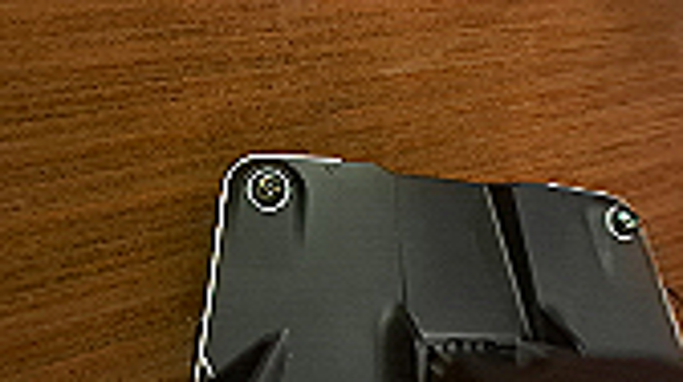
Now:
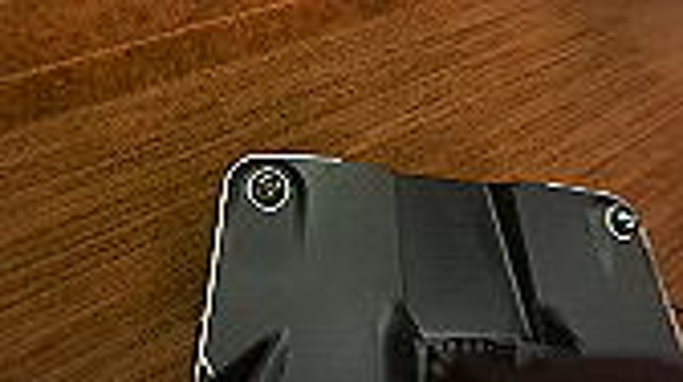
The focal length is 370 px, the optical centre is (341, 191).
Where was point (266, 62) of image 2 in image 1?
[323, 45]
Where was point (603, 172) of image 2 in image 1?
hidden
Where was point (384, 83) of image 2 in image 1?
[432, 87]
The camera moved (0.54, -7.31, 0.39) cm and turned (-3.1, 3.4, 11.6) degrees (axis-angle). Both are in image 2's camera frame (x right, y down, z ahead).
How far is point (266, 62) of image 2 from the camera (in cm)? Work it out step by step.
Match in image 1: (323, 45)
Lens distortion: small
With the camera's turn undone = (323, 45) rotated by (3.1, -3.4, -11.6) degrees = (268, 29)
Disparity in y = 29 - 62 = -33 px
Pixels from centre = 29 - 191 = -162 px
Depth = (focal length * move down - pixels from centre * move ahead) / disparity = (370 * (-7.31) - (-162) * 0.39) / (-33) = (-2704.7 - (-63.18)) / (-33) = -2641.52 / (-33) = 80.0 cm
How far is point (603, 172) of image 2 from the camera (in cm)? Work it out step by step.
Match in image 1: hidden, so can't triangulate
Depth by eye ~ 99.3 cm
